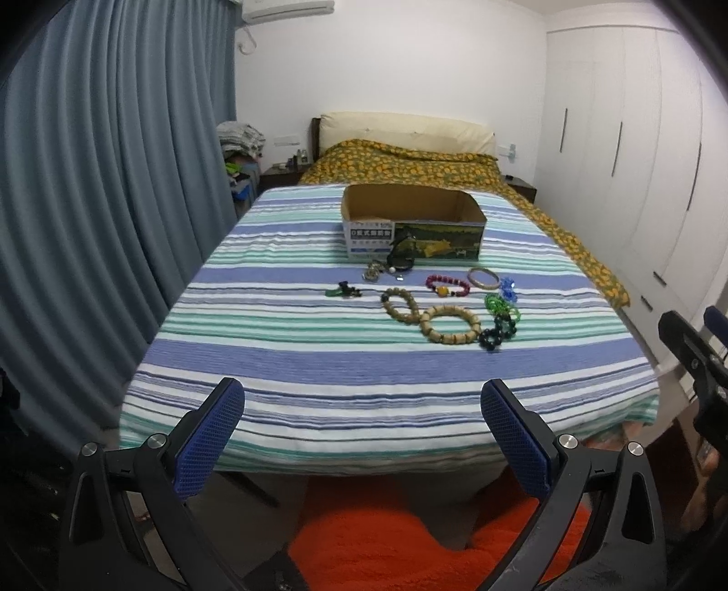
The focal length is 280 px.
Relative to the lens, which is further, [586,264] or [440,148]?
[440,148]

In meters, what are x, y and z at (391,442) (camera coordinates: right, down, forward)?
(0.032, 0.149, 0.270)

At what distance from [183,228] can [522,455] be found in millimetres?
2018

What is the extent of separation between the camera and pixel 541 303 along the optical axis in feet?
1.483

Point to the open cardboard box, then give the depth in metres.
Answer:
[412, 223], 0.497 metres

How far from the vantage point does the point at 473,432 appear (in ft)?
0.910

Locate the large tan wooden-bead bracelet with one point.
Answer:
(451,324)

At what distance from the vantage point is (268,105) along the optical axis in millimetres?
2096

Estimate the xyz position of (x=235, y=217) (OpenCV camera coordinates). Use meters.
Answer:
(-1.038, -0.691, 2.062)

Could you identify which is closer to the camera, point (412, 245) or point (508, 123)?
point (412, 245)

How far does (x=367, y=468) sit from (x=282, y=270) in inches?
14.95

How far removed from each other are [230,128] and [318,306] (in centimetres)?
241.7

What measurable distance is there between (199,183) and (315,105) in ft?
4.382

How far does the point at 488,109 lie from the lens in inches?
82.60

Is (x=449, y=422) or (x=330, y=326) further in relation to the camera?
(x=330, y=326)

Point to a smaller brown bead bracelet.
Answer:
(401, 306)

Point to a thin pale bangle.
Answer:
(483, 277)

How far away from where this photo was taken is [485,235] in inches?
25.69

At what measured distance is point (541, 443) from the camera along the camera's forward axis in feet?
0.209

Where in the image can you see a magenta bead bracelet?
(447,284)

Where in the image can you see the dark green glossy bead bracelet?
(497,333)

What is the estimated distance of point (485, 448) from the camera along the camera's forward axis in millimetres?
270

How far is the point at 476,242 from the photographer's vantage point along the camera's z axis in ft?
1.732
